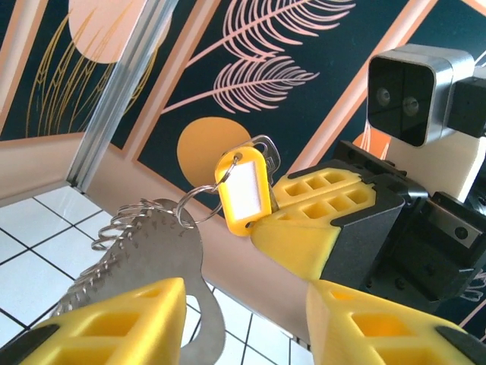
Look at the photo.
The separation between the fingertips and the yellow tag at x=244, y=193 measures 0.047 metres.
